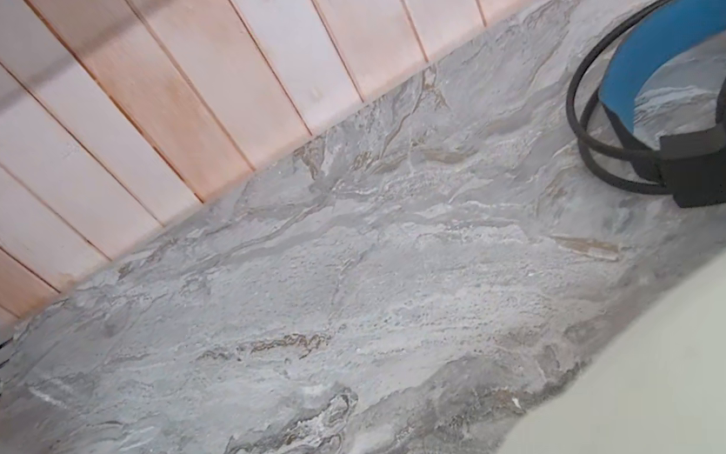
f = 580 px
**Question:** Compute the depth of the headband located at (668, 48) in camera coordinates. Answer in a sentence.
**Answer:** The scene depth at the headband located at (668, 48) is 43.5 centimeters.

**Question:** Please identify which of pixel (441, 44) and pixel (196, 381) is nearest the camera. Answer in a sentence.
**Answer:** The nearer to the camera, of pixel (441, 44) and pixel (196, 381), is pixel (196, 381).

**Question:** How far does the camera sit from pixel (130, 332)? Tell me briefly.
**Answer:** The photo places pixel (130, 332) at a depth of 55.0 centimeters.

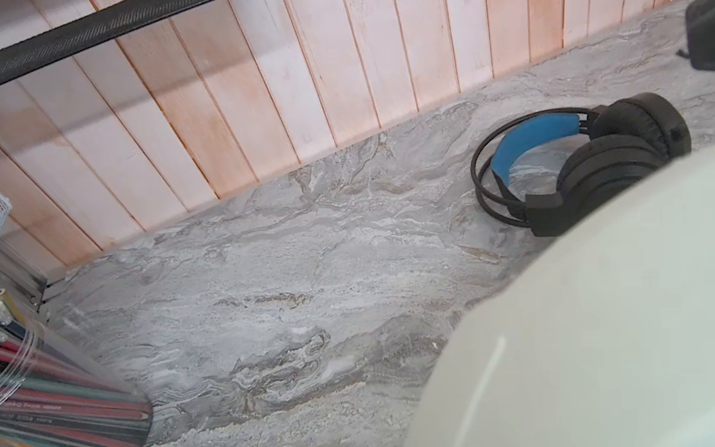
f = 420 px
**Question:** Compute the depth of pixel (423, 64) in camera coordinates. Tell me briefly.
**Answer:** The scene depth at pixel (423, 64) is 66.8 centimeters.

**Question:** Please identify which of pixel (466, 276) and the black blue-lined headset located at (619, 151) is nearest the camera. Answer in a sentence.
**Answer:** The nearer to the camera, of pixel (466, 276) and the black blue-lined headset located at (619, 151), is the black blue-lined headset located at (619, 151).

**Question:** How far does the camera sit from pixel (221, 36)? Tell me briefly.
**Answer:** The photo places pixel (221, 36) at a depth of 57.8 centimeters.

